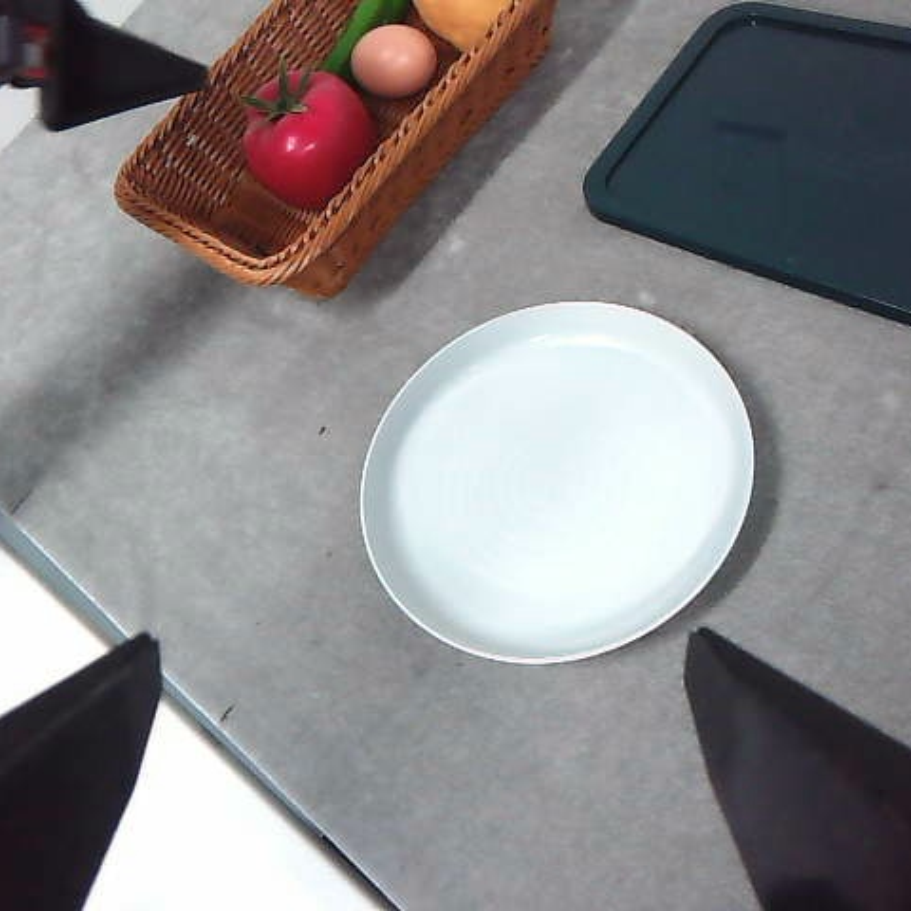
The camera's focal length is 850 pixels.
Q: how far are the fingertips from the tomato? Use a full sentence.
Answer:
Right now, the tomato is 42.7 centimetres from the gripper tips.
how far ahead of the gripper tips is the dark tray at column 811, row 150 along its axis
Use a full sentence.
Answer:
The along-axis distance from the fingertips to the dark tray works out to 36.3 centimetres.
Looking at the image, is the dark tray situated on the gripper's left or right? Use a full sentence.
Answer:
To center on the dark tray, the arm must translate right.
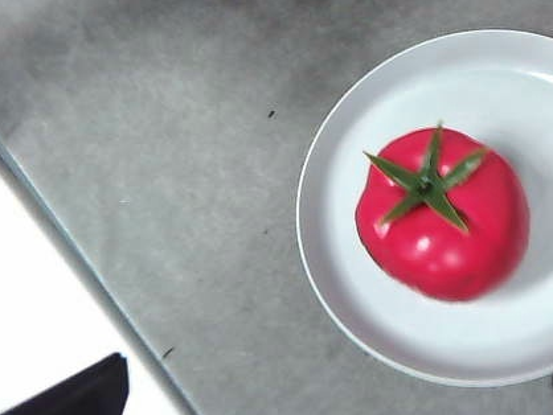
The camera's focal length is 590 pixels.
Q: how far are the fingertips from the tomato? Use a full sentence.
Answer:
Right now, the tomato is 14.3 centimetres from the gripper tips.
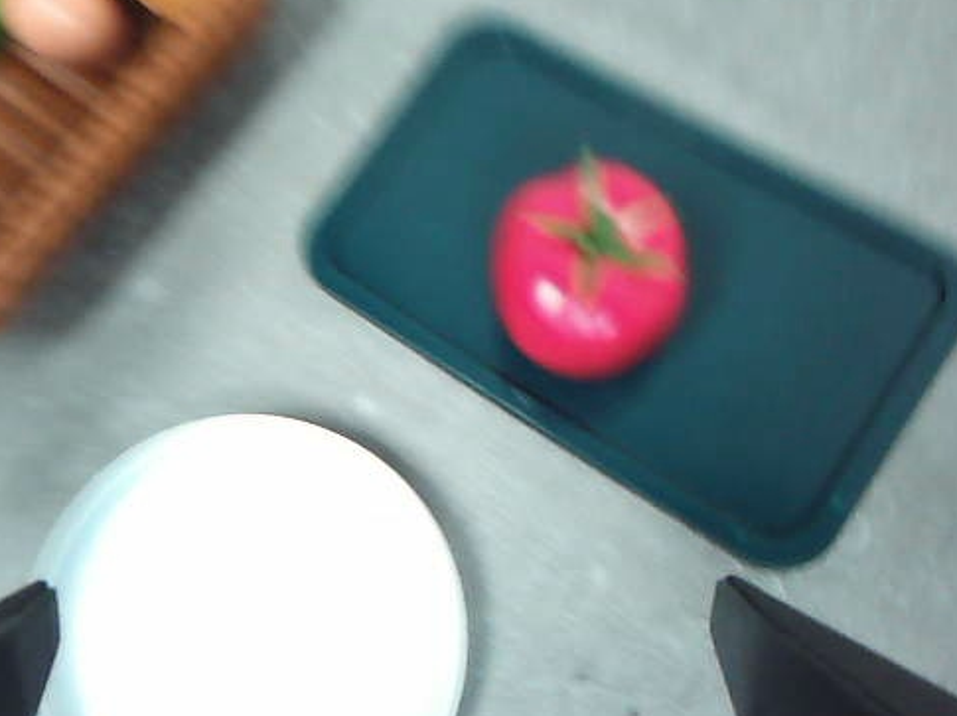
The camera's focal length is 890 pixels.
Q: how far are the fingertips from the plate at column 253, row 697? Use a full sentence.
Answer:
Right now, the plate at column 253, row 697 is 27.8 centimetres from the gripper tips.
